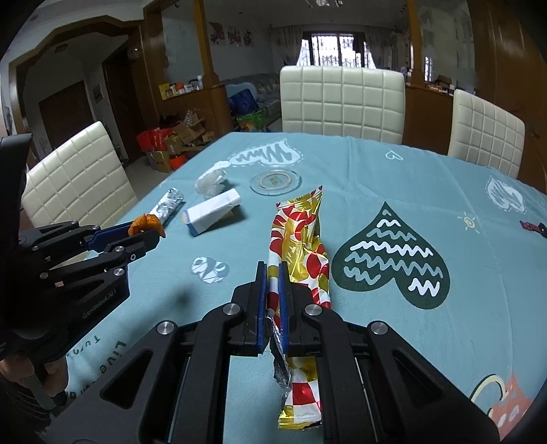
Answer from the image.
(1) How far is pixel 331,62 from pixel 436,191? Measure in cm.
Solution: about 572 centimetres
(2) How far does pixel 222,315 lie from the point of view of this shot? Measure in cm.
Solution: about 7 centimetres
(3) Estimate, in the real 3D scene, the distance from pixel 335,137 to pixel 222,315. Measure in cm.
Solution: about 52 centimetres
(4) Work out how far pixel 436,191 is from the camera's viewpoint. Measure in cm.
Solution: about 30 centimetres
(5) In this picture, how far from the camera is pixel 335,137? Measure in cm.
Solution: about 50 centimetres
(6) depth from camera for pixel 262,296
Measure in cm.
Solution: about 9 centimetres
